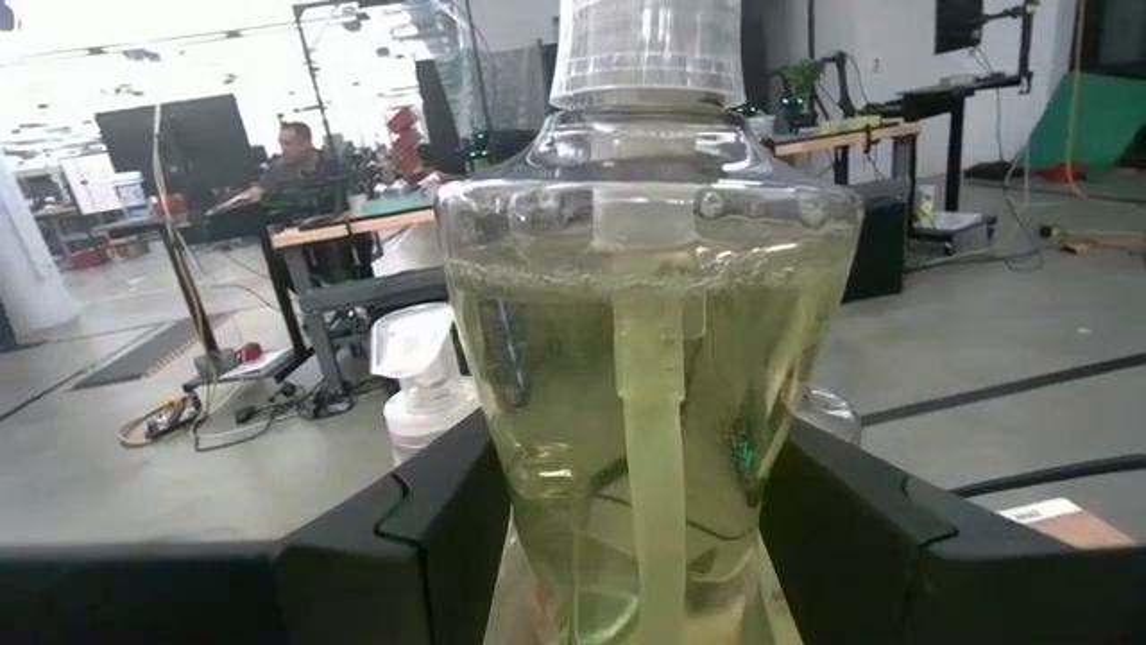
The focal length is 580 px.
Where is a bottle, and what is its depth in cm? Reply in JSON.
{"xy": [647, 249], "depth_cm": 7.4}
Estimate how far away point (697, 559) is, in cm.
8.8
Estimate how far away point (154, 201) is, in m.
2.807
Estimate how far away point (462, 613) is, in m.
0.075
